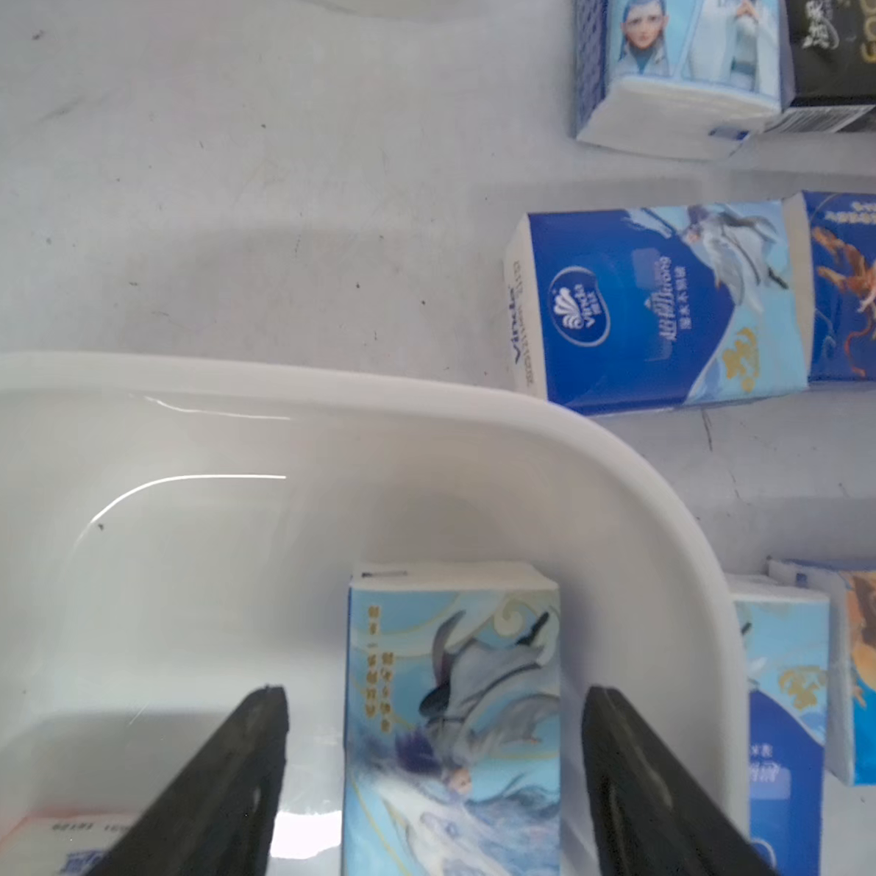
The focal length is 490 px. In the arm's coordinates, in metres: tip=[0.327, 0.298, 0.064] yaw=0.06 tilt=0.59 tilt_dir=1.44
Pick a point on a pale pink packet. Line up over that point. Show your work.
Pale pink packet: at (54, 845)
Where the gripper would land: (432, 690)
Gap right in the image ≈ -0.091 m
Gap up in the image ≈ -0.041 m
Image right, in the arm's axes = (cos(yaw), sin(yaw)) = (cos(0.06), sin(0.06)) = (0.998, 0.060)
Image up, in the arm's axes = (-sin(yaw), cos(yaw)) = (-0.060, 0.998)
Move = gap right × image right + gap up × image up = -0.091 × (0.998, 0.060) + (-0.041) × (-0.060, 0.998) = (-0.088, -0.046) m
Target = tip + move = (0.327, 0.298) + (-0.088, -0.046) = (0.239, 0.252) m
Distance to move = √((-0.088)² + (-0.046)²) = 0.099 m
Lined up before the move (within 0.02 m)? 0.099 ≥ 0.02, so no
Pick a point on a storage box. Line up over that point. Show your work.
Storage box: at (284, 376)
Where the gripper would land: (432, 690)
Gap right in the image ≈ -0.028 m
Gap up in the image ≈ 0.058 m
Image right, in the arm's axes = (cos(yaw), sin(yaw)) = (cos(0.06), sin(0.06)) = (0.998, 0.060)
Image up, in the arm's axes = (-sin(yaw), cos(yaw)) = (-0.060, 0.998)
Move = gap right × image right + gap up × image up = -0.028 × (0.998, 0.060) + 0.058 × (-0.060, 0.998) = (-0.031, 0.056) m
Target = tip + move = (0.327, 0.298) + (-0.031, 0.056) = (0.296, 0.354) m
Distance to move = √((-0.031)² + 0.056²) = 0.064 m
Lined up before the move (within 0.02 m)? 0.064 ≥ 0.02, so no
